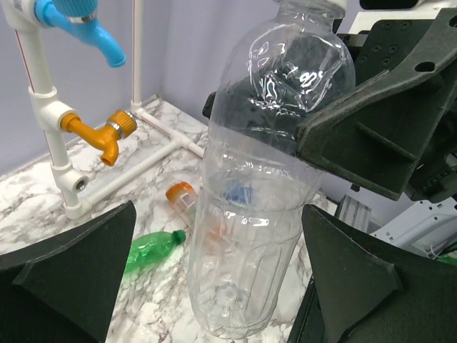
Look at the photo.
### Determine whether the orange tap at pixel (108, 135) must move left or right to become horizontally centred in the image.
right

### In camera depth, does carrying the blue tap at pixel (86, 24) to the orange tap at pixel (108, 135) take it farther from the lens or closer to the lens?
farther

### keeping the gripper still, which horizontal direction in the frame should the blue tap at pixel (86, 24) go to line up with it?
right

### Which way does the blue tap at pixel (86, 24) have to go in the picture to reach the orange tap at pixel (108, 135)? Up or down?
down

